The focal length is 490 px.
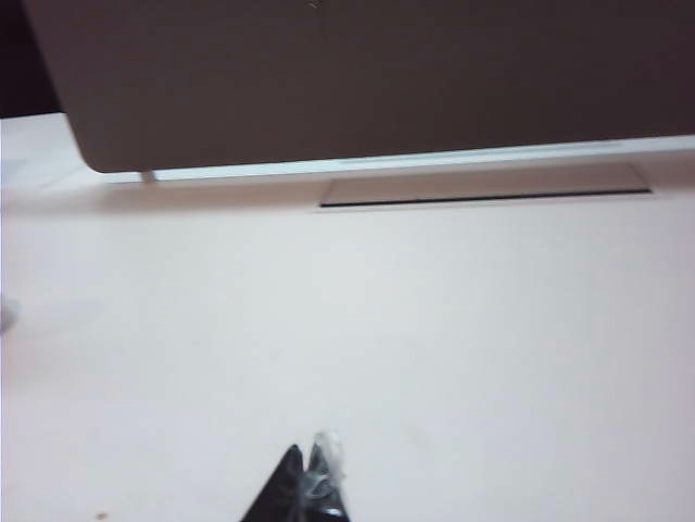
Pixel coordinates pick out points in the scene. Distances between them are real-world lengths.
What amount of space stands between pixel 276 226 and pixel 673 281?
39.1cm

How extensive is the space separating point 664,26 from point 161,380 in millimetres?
622

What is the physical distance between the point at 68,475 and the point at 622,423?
0.320 metres

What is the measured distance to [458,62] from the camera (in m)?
0.607

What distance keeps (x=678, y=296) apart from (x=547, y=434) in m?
0.177

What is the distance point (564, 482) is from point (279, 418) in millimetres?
165

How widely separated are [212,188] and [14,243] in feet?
0.840

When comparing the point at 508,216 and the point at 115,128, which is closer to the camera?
the point at 508,216

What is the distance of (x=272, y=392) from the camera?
0.332m

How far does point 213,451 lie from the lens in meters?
0.294

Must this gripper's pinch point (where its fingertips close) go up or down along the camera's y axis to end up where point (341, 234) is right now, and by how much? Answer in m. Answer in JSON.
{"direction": "up", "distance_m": 0.064}

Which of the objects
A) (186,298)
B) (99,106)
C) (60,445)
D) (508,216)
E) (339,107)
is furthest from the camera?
(99,106)

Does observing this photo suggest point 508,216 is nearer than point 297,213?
Yes

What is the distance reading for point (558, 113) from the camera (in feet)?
2.021

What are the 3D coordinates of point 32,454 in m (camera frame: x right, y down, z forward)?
(-0.202, 0.122, 0.310)

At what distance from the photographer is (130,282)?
49.6cm

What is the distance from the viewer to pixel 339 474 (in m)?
0.270

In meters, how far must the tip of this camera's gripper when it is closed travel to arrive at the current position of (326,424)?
0.216

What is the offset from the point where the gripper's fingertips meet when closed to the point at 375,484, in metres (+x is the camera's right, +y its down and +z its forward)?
(0.020, 0.081, 0.166)

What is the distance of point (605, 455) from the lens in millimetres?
260

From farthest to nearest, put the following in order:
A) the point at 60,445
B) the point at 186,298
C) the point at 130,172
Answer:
1. the point at 130,172
2. the point at 186,298
3. the point at 60,445

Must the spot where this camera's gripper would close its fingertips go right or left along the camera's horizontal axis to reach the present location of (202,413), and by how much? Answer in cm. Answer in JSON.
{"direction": "left", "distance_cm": 8.9}

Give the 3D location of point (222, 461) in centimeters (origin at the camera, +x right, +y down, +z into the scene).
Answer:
(-7.6, 11.7, 28.7)

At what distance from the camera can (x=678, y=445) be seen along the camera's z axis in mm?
259

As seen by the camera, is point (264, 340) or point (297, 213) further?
point (297, 213)

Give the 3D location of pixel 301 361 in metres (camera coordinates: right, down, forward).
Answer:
(-0.038, 0.074, 0.356)

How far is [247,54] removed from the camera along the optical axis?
2.133 feet
